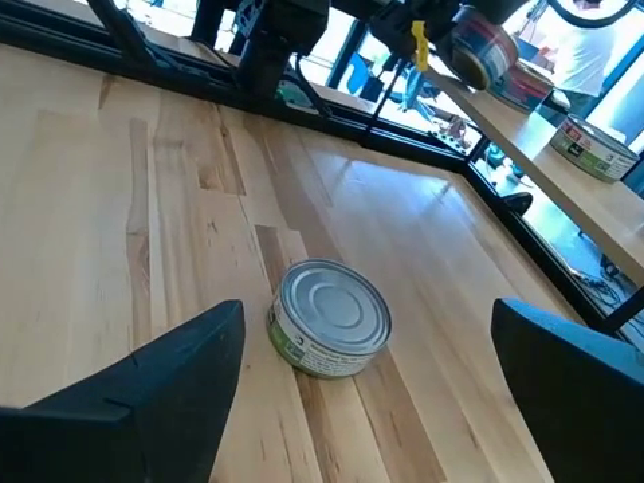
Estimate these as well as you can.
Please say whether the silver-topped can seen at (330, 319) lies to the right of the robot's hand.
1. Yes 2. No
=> 2. No
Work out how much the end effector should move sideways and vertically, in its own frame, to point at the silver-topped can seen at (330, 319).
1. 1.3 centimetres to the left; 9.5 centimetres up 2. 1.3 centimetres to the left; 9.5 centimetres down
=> 2. 1.3 centimetres to the left; 9.5 centimetres down
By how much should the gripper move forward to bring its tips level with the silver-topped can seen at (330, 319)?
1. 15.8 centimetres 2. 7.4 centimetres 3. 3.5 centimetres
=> 1. 15.8 centimetres
